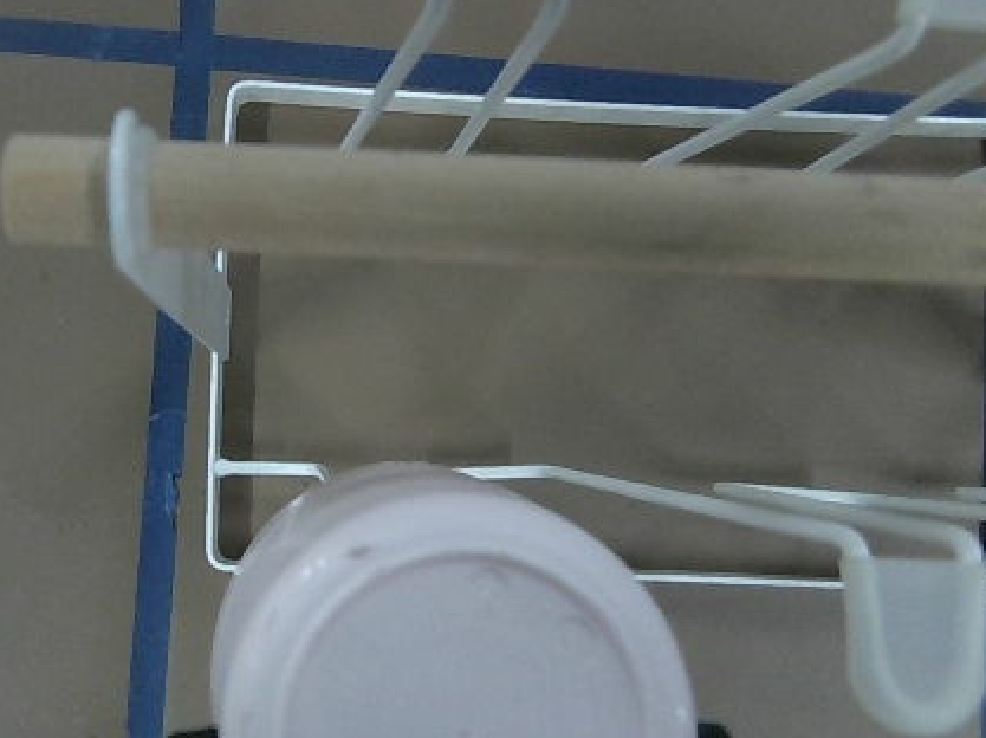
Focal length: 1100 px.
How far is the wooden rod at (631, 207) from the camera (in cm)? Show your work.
True size ≈ 1.3 cm
Edge pixels: (629, 268), (634, 164)
Size in pixels = √((634 - 629)² + (268 - 164)²) = 104 px
Distance from the camera = focal length · true size / size in pixels = 1100 · 1.3 / 104 = 13.8 cm
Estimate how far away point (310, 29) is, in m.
0.310
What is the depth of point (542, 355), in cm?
30.6
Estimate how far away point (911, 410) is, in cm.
30.9
